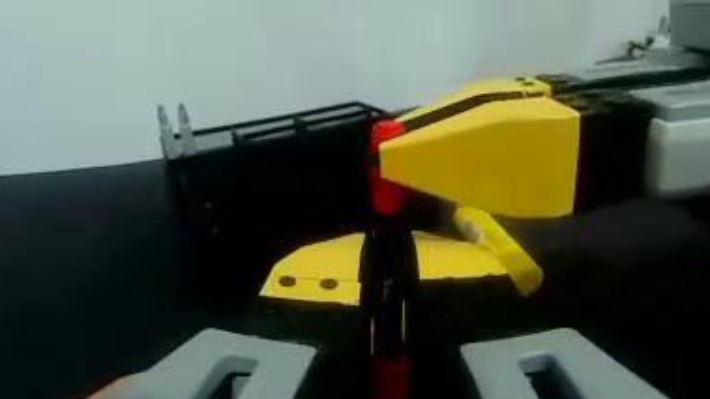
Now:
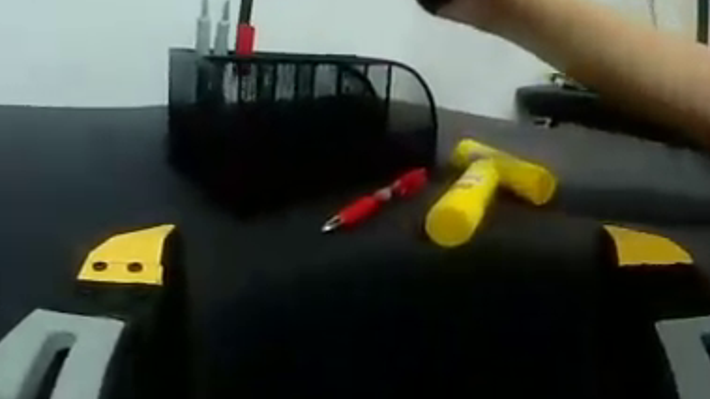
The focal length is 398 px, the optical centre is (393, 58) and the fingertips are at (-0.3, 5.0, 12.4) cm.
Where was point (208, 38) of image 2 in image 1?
[170, 143]
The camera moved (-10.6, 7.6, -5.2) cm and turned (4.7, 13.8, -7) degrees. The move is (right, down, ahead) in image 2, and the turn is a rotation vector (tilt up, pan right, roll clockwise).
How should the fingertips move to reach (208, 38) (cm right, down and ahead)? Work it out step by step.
Same point in image 1: (170, 143)
Lens distortion: too large to triangulate
Estimated depth: about 27.1 cm
Right of the camera: about -13.7 cm
Down from the camera: about -1.5 cm
From the fingertips = (right, down, depth) - fingertips = (-13.7, -1.5, 27.1) - (-0.3, 5.0, 12.4) = (-13.4, -6.5, 14.7) cm
Between the fingers? no
